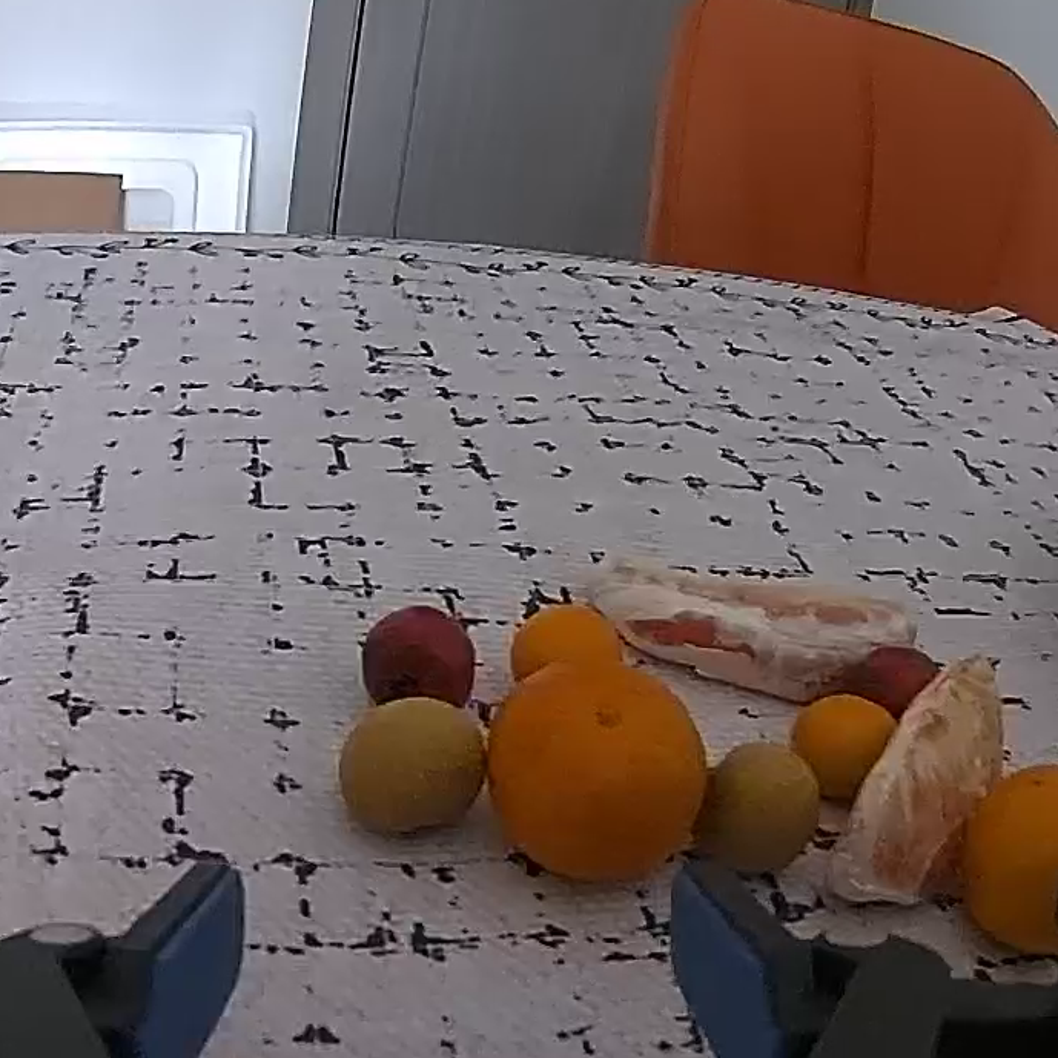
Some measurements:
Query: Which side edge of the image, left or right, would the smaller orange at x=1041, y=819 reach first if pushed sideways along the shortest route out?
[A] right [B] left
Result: [A]
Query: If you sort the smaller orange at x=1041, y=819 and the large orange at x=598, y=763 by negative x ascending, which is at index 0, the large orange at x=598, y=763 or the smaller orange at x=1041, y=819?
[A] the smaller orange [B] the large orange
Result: [A]
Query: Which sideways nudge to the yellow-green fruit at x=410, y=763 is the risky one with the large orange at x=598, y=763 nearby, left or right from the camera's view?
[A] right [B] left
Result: [A]
